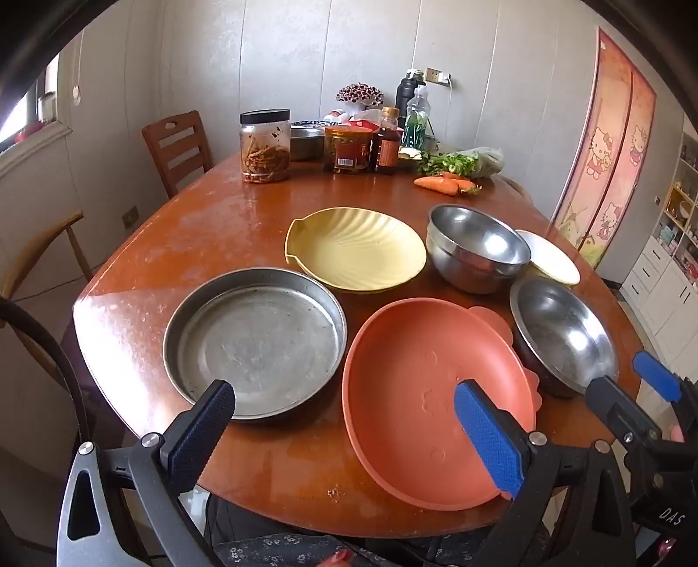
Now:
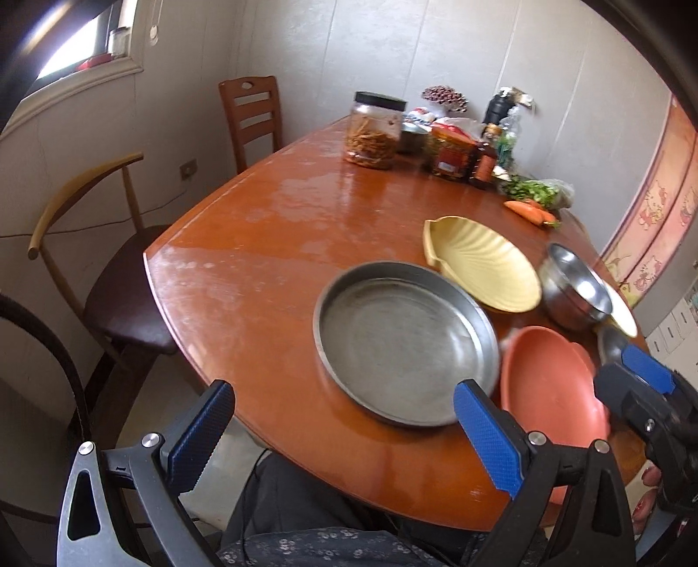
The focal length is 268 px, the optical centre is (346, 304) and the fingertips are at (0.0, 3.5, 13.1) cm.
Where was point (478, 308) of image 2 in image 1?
[330, 294]
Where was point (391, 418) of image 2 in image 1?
[237, 418]
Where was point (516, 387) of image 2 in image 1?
[388, 369]
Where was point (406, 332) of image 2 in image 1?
[259, 333]
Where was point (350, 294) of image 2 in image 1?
[208, 309]
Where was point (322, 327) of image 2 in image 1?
[173, 347]
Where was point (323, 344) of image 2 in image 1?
[169, 363]
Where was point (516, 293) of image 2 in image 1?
[398, 269]
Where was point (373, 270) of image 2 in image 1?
[226, 282]
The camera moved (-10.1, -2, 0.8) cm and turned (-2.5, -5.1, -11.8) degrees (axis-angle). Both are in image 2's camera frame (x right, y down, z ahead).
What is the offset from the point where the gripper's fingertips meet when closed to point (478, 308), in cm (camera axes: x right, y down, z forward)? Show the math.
Same point in image 1: (330, 294)
Lens distortion: too large to triangulate
Depth by eye: about 20.6 cm
Right of the camera: about 11.1 cm
Down from the camera: about 0.3 cm
Offset = (right, down, depth) - fingertips = (11.1, 0.3, 20.6) - (0.0, 3.5, 13.1) = (11.1, -3.2, 7.5) cm
Between the fingers? no
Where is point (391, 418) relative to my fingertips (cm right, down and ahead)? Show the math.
Same point in image 1: (237, 418)
Lens distortion: too large to triangulate
Depth by eye: about 14.7 cm
Right of the camera: about 2.7 cm
Down from the camera: about 6.8 cm
Offset = (right, down, depth) - fingertips = (2.7, 6.8, 14.7) - (0.0, 3.5, 13.1) = (2.7, 3.3, 1.6) cm
Between the fingers? no
